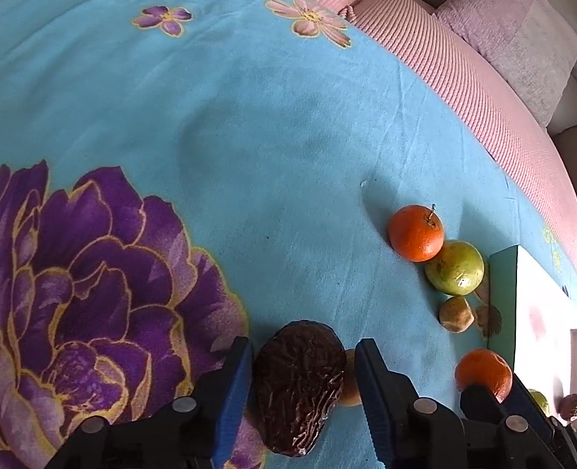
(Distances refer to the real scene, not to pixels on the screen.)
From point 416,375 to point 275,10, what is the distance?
299mm

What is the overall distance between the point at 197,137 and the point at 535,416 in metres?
0.233

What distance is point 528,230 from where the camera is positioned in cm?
29.8

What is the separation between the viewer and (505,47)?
47.7cm

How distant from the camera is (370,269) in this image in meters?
0.169

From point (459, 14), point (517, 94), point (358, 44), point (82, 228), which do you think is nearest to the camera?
point (82, 228)

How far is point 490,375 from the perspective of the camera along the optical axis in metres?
0.121

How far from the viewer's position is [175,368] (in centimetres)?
10.9

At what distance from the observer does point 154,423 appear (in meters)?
0.062

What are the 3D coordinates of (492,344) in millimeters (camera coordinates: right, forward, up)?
(154, 191, -80)

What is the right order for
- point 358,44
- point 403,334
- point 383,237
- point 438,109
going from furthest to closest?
point 438,109 → point 358,44 → point 383,237 → point 403,334

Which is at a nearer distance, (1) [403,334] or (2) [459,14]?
(1) [403,334]

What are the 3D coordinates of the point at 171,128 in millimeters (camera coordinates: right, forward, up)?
(-59, 146, 54)

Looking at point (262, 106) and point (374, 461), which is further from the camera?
point (262, 106)

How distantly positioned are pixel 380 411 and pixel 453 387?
0.133m

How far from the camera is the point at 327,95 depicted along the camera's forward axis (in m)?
0.208

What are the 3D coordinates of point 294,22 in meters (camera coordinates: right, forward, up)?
(0.003, 0.229, 0.185)

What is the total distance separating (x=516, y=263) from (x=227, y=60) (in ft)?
0.843

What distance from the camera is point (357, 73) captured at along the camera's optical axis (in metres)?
0.237

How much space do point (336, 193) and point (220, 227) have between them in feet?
0.237

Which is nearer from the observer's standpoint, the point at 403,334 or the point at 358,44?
the point at 403,334

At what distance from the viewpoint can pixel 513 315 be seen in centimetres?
18.1

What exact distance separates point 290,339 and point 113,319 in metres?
0.068
